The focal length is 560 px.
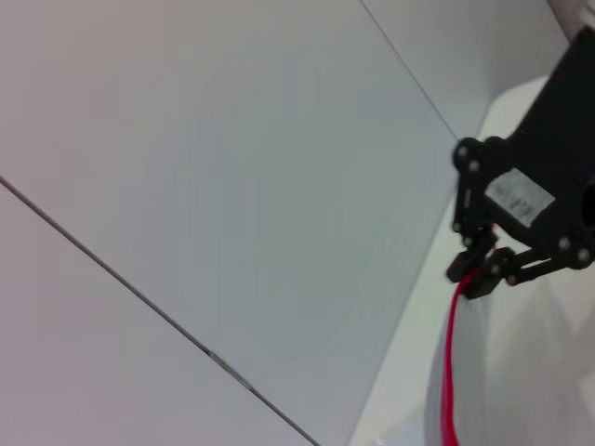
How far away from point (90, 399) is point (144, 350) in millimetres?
46

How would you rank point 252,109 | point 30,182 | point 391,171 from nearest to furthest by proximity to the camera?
point 30,182 < point 252,109 < point 391,171

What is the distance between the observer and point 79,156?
0.385 metres

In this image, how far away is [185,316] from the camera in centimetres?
42.2

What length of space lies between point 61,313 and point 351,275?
269 mm

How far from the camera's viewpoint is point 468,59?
736 millimetres

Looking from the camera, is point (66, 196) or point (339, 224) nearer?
point (66, 196)

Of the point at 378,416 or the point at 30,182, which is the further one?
the point at 378,416

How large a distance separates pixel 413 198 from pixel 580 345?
0.248 metres

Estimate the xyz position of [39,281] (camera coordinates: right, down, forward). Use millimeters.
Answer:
(-158, 35, 359)

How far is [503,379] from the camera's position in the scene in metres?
0.435

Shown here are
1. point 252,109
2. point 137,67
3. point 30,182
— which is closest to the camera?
point 30,182

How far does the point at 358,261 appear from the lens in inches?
21.58

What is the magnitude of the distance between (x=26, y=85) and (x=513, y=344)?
401 mm

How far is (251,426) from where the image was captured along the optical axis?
0.447m

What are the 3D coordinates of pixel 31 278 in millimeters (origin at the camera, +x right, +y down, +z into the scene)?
(-162, 33, 356)

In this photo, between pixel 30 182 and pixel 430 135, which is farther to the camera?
pixel 430 135

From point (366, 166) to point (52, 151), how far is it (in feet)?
1.014

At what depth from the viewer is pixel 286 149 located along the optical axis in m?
0.509

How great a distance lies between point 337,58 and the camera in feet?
1.872

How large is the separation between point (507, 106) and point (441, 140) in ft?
0.428

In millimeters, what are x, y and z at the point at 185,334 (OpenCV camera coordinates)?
(-78, 81, 421)

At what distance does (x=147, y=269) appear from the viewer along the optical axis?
40.7cm
